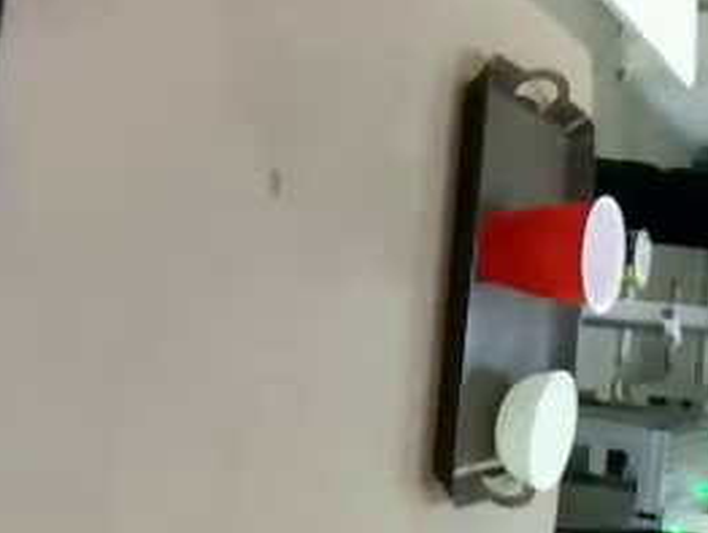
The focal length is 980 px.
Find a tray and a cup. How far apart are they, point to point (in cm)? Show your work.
Tray: at (525, 150), depth ≈ 92.2 cm
Cup: at (555, 252), depth ≈ 84.0 cm
Difference in the image plane ≈ 10.9 cm
Depth difference = 92.2 - 84.0 = 8.2 cm
Distance = √(difference in the image plane² + depth difference²) = √(10.9² + 8.2²) = 13.6 cm
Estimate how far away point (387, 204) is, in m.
0.72
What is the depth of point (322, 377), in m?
0.67
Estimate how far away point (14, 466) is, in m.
0.45
